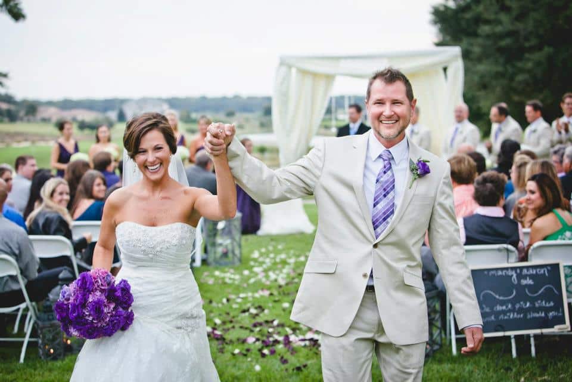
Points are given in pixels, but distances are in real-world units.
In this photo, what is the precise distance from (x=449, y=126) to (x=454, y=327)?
21.5 feet

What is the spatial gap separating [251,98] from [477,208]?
425 inches

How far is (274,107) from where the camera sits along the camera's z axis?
10844 millimetres

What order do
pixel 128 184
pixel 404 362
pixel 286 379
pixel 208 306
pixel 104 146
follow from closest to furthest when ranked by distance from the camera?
pixel 404 362 → pixel 128 184 → pixel 286 379 → pixel 208 306 → pixel 104 146

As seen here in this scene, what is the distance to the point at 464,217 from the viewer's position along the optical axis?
5.47 metres

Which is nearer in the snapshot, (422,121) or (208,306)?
(208,306)

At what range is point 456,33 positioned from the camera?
108ft

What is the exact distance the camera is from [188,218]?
3307mm

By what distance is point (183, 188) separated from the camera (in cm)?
336

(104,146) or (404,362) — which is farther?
(104,146)

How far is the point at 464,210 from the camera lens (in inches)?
236

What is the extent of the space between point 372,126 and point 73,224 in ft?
14.2

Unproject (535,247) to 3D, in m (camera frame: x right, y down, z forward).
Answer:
(2.27, 0.51, 5.01)

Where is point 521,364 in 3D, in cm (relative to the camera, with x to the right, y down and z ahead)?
(206, 152, 483)

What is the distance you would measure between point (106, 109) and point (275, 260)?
9120mm

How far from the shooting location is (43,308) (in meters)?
5.13

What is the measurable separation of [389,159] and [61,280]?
11.7ft

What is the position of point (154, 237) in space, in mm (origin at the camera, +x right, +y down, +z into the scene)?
(-756, 266, 3172)

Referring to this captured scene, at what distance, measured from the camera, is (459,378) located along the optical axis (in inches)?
178

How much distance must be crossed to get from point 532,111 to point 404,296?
778 centimetres

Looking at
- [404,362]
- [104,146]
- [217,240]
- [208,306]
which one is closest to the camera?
[404,362]

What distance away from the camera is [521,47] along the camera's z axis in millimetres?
27766

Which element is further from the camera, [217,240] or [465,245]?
[217,240]
